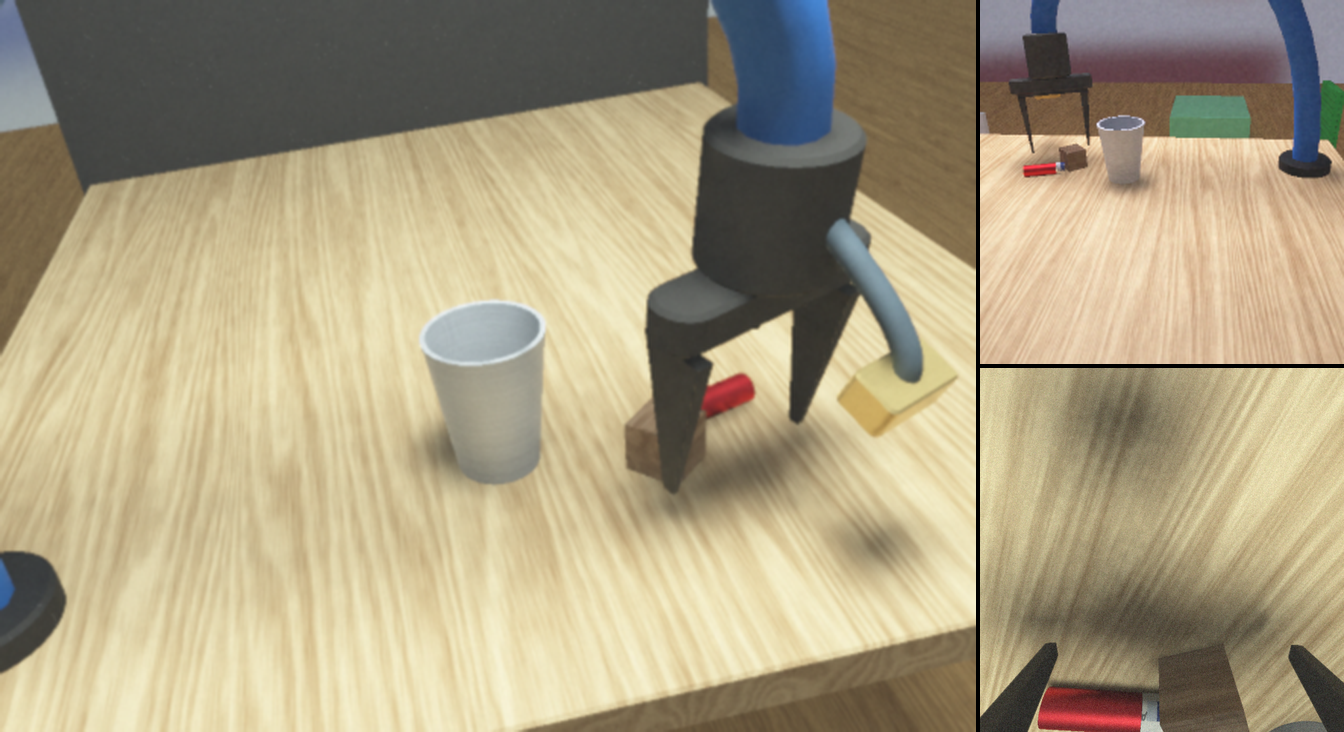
> Could you tell me how far apart the cube located at <1199, 692> and the battery located at <1098, 711> really are? Tell me briefly.
roughly 0.060 m
> Is it more than 0.2 m from the camera to the battery located at <1098, 711>? Answer yes or no.
no
> At what distance from the camera does the surface at <1105, 701> appear? Tell me briefly.
The surface at <1105, 701> sits about 0.141 m away.
> Which is the more faraway one, the surface at <1314, 473> or the surface at <1277, 587>? Tell me briefly.
It would be the surface at <1277, 587>.
> camera to the cube located at <1199, 692> distance pls
Tell me briefly.
Depth: 0.118 m.
